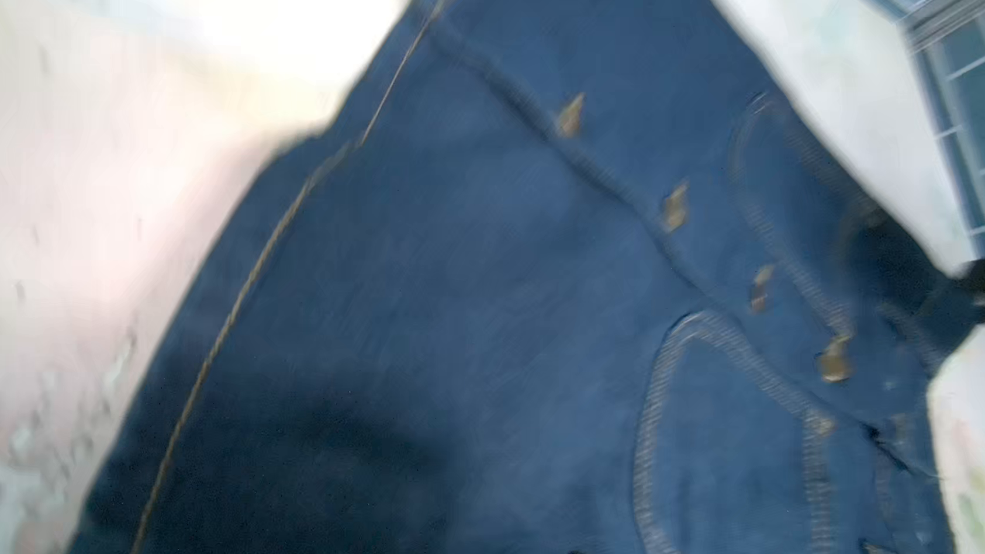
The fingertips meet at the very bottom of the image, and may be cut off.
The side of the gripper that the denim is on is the right.
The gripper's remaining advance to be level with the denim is six centimetres.
